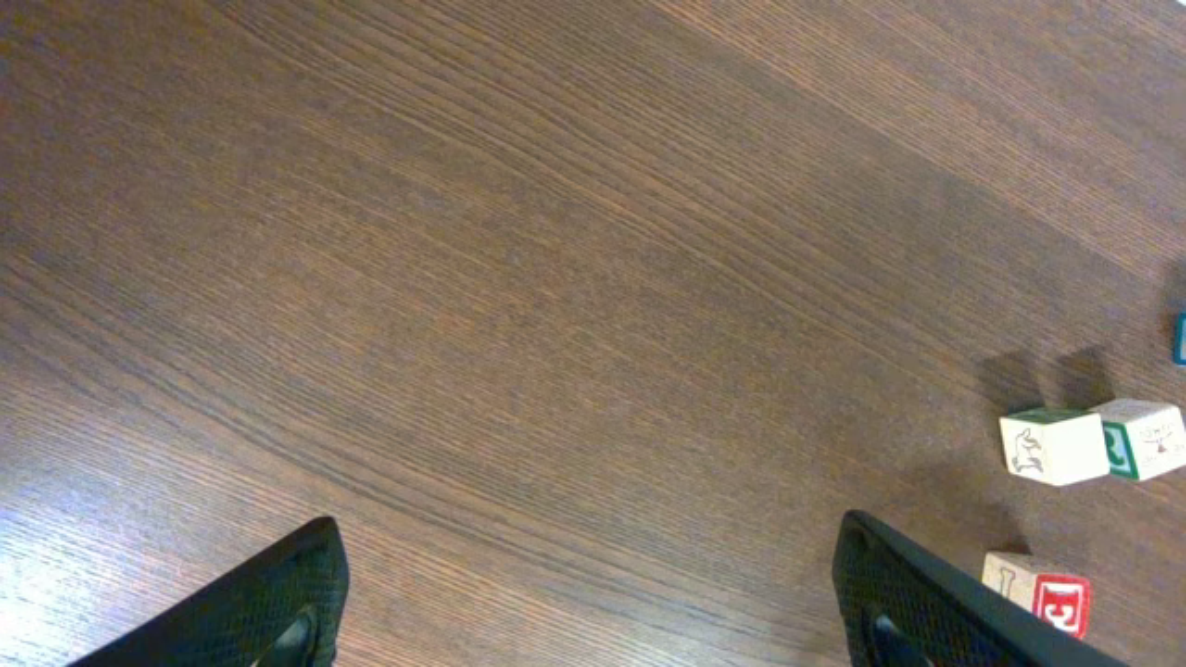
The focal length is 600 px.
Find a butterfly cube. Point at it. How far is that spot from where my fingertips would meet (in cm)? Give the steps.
Where the fingertips would meet: at (588, 547), depth ≈ 9.5 cm
Butterfly cube: at (1051, 436), depth ≈ 28.6 cm
Forward = object depth − fingertip depth = 28.6 − 9.5 = 19.1 cm
Right of the fingertips ≈ 22.0 cm
Down from the fingertips ≈ 1.5 cm
Straight-line distance = √(forward² + right² + down²) = √(19.1² + 22.0² + 1.5²) = 29.2 cm
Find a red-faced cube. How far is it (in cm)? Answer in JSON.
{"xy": [1027, 580], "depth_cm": 28.8}
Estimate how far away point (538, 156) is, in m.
0.28
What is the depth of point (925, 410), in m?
0.31
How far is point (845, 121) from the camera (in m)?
0.30
